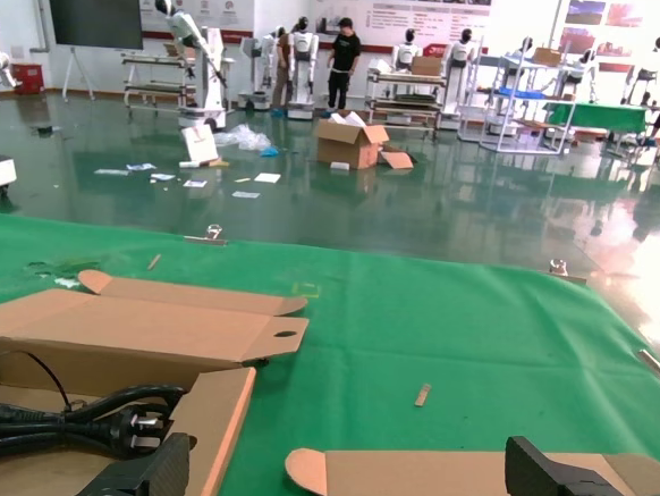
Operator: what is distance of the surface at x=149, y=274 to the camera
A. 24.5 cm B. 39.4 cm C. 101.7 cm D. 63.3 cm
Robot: D. 63.3 cm
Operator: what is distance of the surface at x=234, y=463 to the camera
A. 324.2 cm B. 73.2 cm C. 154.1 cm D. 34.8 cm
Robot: D. 34.8 cm
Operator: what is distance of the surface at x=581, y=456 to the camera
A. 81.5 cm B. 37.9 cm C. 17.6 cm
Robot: B. 37.9 cm
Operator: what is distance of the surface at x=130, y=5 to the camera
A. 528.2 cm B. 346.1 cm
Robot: A. 528.2 cm
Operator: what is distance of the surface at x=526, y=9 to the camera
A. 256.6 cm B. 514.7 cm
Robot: B. 514.7 cm
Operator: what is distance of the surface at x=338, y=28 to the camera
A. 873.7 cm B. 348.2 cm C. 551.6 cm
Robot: C. 551.6 cm
